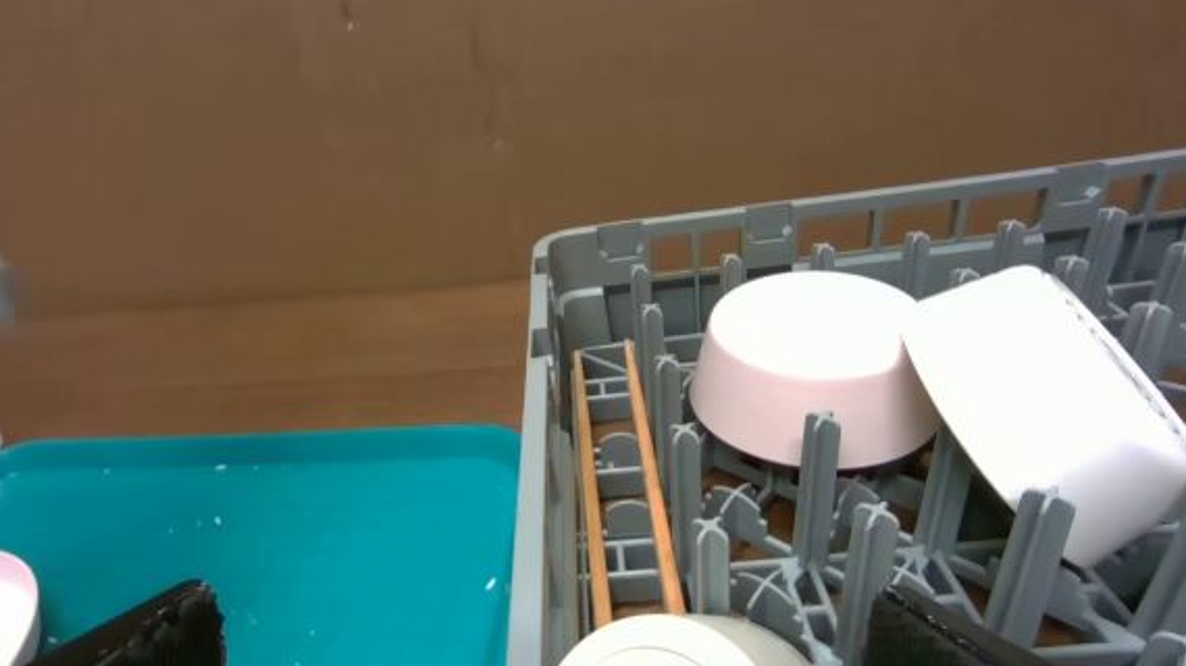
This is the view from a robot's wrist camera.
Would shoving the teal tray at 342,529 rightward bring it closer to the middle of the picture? Yes
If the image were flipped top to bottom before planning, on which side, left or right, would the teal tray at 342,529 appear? Left
